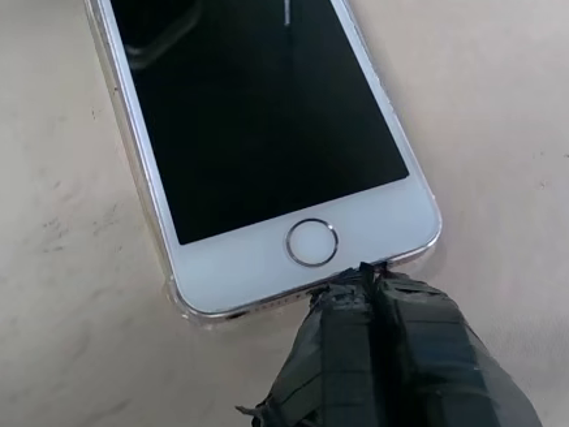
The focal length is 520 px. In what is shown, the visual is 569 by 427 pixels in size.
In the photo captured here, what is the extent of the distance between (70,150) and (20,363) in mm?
49

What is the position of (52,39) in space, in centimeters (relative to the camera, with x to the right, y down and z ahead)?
(-5.7, -4.3, 13.4)

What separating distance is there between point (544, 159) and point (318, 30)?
6.7 cm

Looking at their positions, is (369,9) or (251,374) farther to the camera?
(369,9)

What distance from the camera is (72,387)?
0.106 metres

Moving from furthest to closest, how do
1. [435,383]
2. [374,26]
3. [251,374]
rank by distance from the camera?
[374,26] → [251,374] → [435,383]

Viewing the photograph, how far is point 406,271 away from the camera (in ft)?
0.379

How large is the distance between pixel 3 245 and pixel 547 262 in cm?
12.6

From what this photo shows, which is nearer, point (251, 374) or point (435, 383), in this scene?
point (435, 383)

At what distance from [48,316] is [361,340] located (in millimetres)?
76

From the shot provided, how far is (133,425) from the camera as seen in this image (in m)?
0.103

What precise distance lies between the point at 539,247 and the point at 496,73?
4.9cm

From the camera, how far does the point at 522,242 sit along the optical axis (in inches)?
4.76

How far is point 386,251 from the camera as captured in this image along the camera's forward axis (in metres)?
0.112

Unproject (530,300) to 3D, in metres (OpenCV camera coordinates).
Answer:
(0.058, 0.020, 0.116)

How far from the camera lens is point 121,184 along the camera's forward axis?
12.2 cm

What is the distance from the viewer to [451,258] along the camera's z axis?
4.64 inches

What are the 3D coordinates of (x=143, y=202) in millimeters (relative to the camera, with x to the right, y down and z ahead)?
(-32, -2, 119)

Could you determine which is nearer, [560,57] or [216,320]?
[216,320]

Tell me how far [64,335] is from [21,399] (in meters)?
0.015

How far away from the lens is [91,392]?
10.6cm

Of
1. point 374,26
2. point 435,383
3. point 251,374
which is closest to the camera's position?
point 435,383

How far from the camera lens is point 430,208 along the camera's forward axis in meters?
0.118
